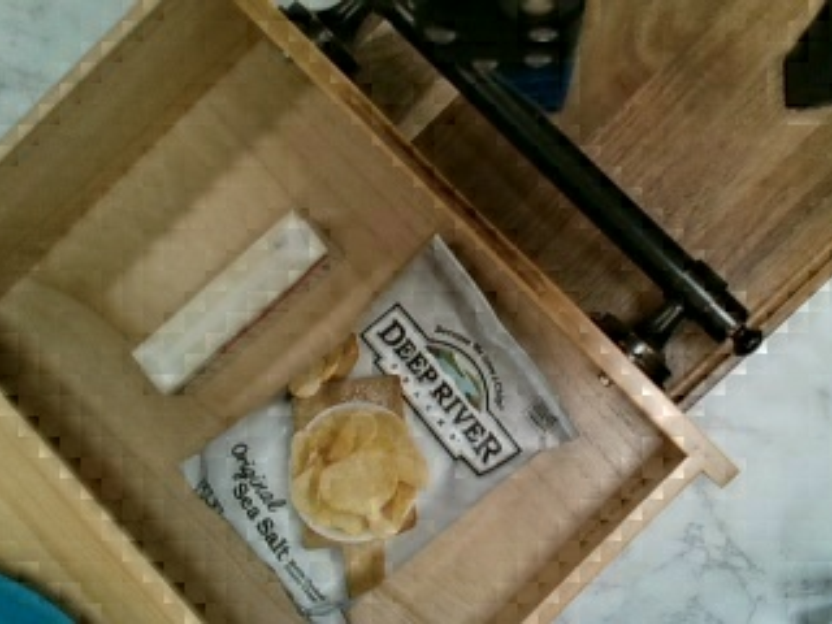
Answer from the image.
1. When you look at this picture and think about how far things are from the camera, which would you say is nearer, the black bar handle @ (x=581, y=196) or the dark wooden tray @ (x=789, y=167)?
The black bar handle
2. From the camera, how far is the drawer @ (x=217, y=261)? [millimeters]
~467 millimeters
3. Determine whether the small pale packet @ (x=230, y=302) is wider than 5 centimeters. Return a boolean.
False
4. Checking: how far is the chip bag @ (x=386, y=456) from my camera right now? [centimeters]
~40.8 centimeters
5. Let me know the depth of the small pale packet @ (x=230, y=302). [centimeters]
~43.0 centimeters
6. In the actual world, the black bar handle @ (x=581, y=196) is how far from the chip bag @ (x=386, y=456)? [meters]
~0.164 meters
